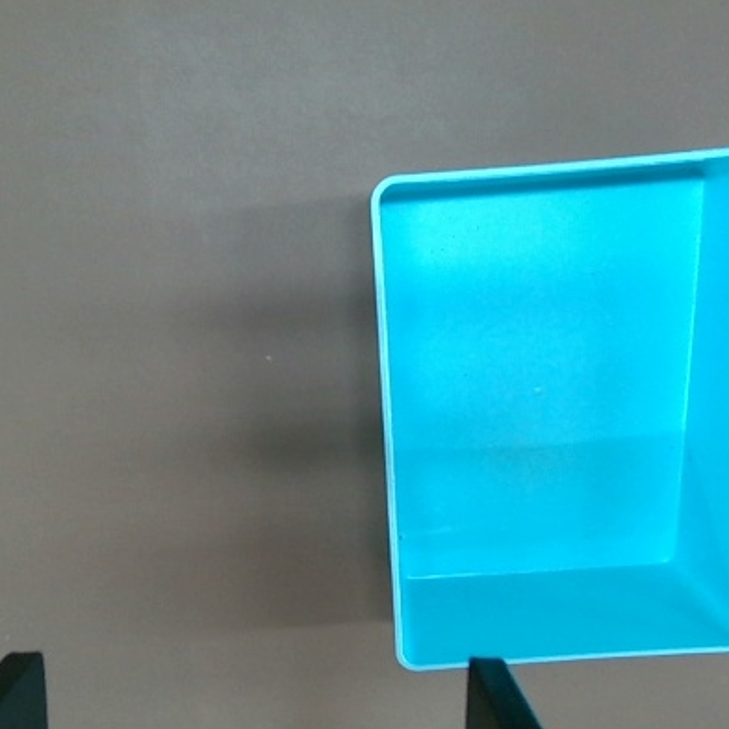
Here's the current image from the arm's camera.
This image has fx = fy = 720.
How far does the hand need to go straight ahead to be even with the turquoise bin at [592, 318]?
35.6 centimeters
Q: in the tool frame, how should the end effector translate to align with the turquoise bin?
21.5 centimeters to the right; 8.8 centimeters up
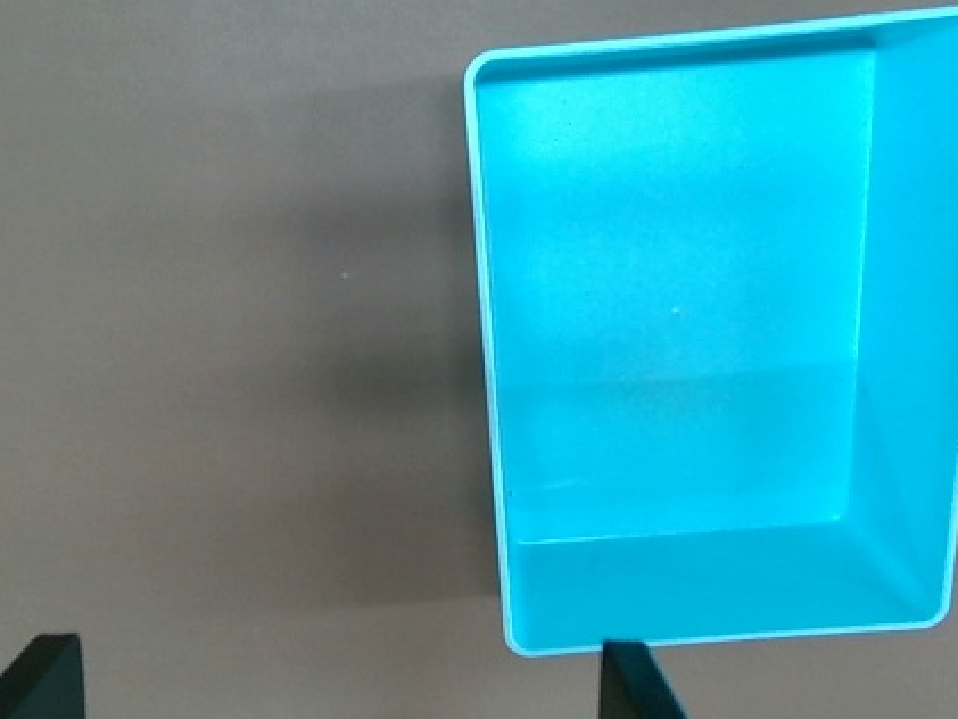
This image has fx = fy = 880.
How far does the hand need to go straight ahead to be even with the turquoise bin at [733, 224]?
35.7 centimeters
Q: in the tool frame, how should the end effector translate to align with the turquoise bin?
20.3 centimeters to the right; 8.8 centimeters up
